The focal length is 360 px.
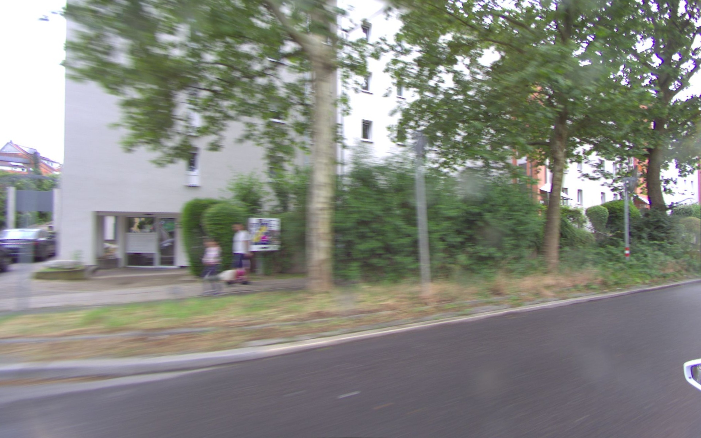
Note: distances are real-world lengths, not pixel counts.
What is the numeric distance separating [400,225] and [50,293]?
8174 mm

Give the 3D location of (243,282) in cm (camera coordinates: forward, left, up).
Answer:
(1005, 306, -163)

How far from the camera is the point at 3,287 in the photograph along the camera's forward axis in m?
9.15

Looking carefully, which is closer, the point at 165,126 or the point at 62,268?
the point at 165,126

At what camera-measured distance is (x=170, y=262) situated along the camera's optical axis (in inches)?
722

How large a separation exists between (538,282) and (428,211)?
2900mm

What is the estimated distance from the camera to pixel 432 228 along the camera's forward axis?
7.47 m

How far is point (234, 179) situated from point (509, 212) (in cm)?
1116

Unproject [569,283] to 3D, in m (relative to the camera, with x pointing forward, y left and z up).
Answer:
(8.23, -4.96, -1.37)

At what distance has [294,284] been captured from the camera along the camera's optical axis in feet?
32.5

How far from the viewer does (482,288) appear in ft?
23.3

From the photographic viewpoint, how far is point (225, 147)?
50.1 ft

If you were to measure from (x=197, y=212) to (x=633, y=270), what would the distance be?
43.5 feet

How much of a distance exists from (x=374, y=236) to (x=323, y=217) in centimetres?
120

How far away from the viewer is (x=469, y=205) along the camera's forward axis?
825cm

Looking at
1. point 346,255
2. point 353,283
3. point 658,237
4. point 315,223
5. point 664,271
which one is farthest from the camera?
point 658,237

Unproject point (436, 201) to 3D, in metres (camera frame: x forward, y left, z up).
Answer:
(7.85, -1.83, 0.43)

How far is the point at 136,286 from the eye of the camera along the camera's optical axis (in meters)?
9.25

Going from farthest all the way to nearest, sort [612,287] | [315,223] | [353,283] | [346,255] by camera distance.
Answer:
[612,287] > [346,255] > [353,283] > [315,223]

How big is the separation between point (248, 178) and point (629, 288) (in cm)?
1186

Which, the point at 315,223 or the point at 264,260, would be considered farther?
the point at 264,260

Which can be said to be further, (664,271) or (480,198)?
(664,271)

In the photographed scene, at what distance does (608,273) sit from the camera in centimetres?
926
